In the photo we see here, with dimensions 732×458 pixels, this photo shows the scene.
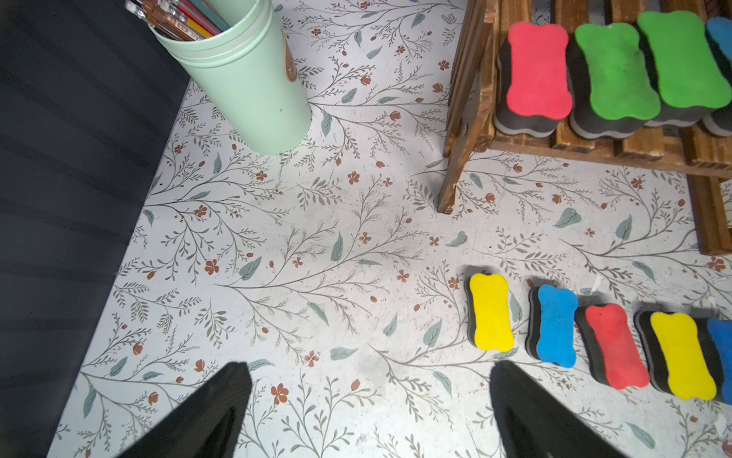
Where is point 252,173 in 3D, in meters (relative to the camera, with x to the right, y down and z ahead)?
(-0.156, -0.071, 0.354)

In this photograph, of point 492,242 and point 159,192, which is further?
point 159,192

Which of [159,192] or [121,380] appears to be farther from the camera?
[159,192]

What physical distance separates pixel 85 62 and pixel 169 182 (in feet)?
0.491

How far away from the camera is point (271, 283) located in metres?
0.310

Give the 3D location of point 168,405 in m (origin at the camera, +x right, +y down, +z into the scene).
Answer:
(-0.217, 0.182, 0.281)

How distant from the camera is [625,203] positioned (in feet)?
0.984

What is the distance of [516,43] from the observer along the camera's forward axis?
6.52 inches

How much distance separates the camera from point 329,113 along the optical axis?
0.372 m

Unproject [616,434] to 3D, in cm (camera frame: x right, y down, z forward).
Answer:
(23.7, 18.1, 24.1)

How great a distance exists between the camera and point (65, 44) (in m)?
0.291

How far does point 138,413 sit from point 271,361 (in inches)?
6.11

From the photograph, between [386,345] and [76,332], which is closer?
[386,345]

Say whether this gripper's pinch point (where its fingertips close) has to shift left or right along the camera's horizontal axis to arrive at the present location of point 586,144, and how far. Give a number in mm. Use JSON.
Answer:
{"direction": "right", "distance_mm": 145}

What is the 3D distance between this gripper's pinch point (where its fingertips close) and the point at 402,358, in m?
0.201

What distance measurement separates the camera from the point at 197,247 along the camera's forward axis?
0.331 metres

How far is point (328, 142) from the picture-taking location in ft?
1.178

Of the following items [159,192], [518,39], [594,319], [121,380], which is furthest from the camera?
[159,192]

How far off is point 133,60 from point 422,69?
404mm

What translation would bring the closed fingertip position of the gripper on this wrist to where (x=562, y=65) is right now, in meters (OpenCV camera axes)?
(0.122, -0.145, 0.064)

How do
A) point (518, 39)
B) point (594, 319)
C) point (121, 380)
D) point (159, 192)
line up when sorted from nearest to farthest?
point (518, 39) → point (594, 319) → point (121, 380) → point (159, 192)

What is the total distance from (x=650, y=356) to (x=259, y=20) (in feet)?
1.544

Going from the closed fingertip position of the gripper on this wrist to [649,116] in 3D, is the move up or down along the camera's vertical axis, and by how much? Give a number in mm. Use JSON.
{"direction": "up", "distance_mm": 111}

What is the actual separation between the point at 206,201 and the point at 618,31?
428mm

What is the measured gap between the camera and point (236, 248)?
325 mm

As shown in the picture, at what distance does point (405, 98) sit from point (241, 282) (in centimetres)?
32.1

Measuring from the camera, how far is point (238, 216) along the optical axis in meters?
0.338
